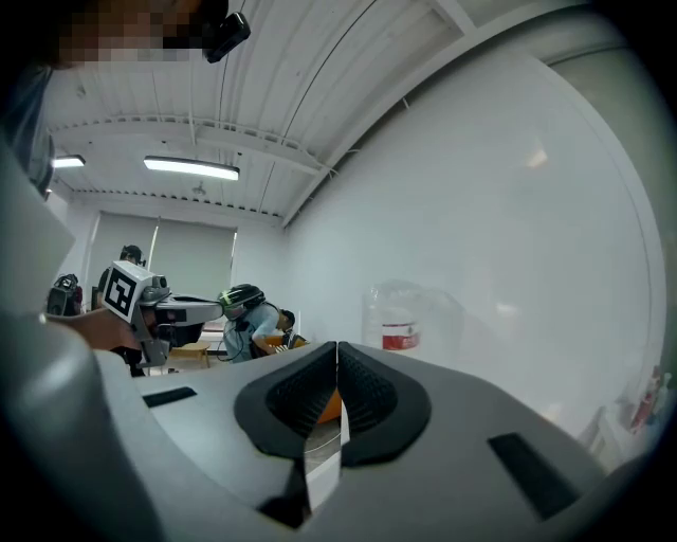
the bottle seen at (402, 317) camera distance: 0.564m
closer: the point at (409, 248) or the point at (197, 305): the point at (197, 305)
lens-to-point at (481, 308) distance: 0.533m
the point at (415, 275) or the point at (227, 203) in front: the point at (415, 275)
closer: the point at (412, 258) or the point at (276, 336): the point at (412, 258)
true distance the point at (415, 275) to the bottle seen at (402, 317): 0.362m
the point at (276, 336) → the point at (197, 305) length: 2.662m
